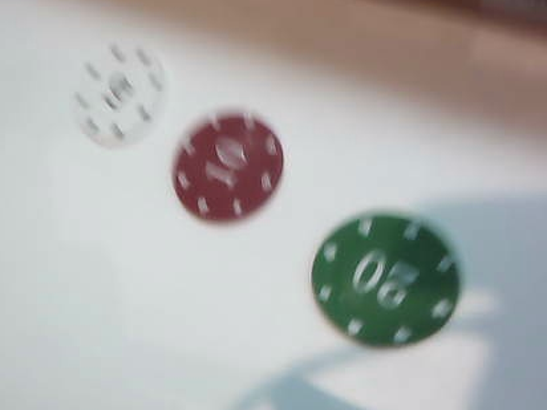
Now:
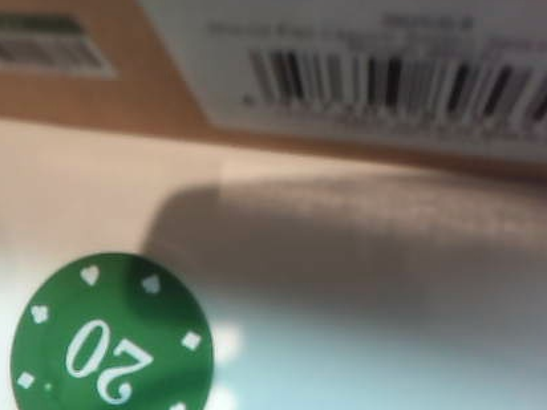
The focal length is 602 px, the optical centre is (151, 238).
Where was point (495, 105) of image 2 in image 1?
out of view
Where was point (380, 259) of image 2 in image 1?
out of view
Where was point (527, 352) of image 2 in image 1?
out of view
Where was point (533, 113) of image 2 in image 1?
out of view
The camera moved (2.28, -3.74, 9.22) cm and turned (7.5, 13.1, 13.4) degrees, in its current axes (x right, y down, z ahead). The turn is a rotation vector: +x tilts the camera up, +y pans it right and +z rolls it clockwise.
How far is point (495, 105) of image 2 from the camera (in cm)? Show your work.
Same point in image 1: out of view, so can't triangulate
Depth by eye ≈ 7.1 cm
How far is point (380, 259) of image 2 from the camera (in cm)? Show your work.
Same point in image 1: out of view, so can't triangulate
Depth by eye ≈ 9.8 cm
